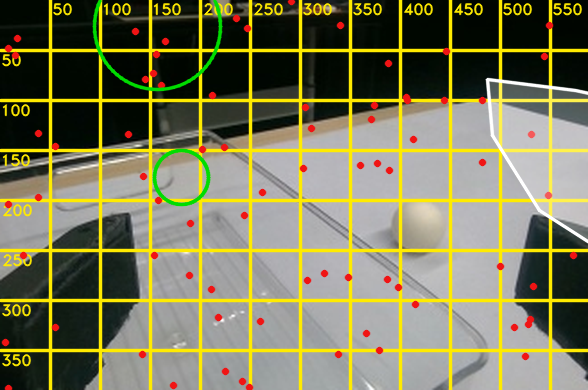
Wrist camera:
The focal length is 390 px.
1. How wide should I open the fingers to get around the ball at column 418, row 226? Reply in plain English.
Something like 3.9 centimeters.
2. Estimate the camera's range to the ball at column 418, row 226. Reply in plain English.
It's 28.2 centimeters away.
